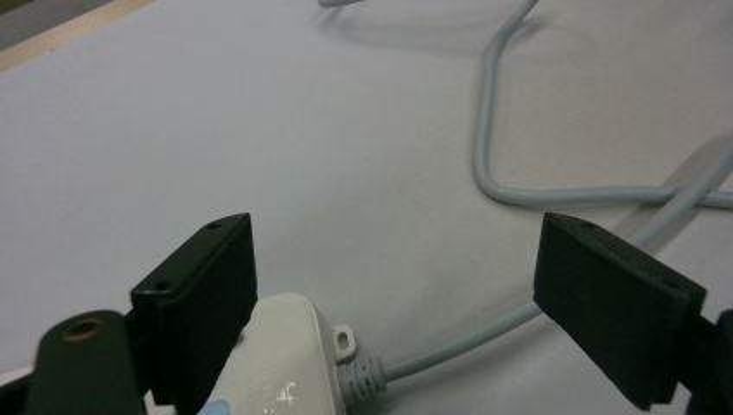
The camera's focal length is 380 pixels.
> So how far away from us is pixel (524, 325) in this picture? (Unit: centimeters) Digits only.
15.2
> How much is the distance from pixel (543, 350) to pixel (71, 140)? (Unit: centimeters) Digits only.
30.7
> Verify: pixel (210, 66) has smaller depth from the camera than pixel (272, 182). (Y/N)
N.
> Say whether pixel (71, 140) sits closer to the lens than pixel (543, 350) does. (Y/N)
N.
> Pixel (578, 68) is how far from the camera? (Unit: centimeters) Digits only.
23.3
> What depth does the camera see pixel (567, 121) at? (Unit: centimeters) Digits only.
21.0
> Pixel (567, 121) from pixel (578, 68), distance? (Unit: centimeters) Digits only.
4.9
> If you measured straight from pixel (210, 66) to pixel (272, 182) with a ruler, what would you get? (Unit: centimeters) Digits only.
13.3
